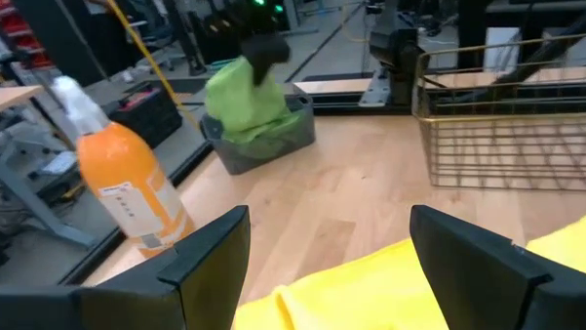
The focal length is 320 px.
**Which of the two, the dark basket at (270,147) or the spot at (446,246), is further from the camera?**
the dark basket at (270,147)

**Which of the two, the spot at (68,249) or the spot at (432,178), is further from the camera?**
the spot at (68,249)

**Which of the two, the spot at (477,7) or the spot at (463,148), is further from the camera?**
the spot at (477,7)

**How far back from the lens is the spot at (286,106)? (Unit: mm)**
around 573 millimeters

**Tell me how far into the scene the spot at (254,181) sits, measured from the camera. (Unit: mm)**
around 554 millimeters

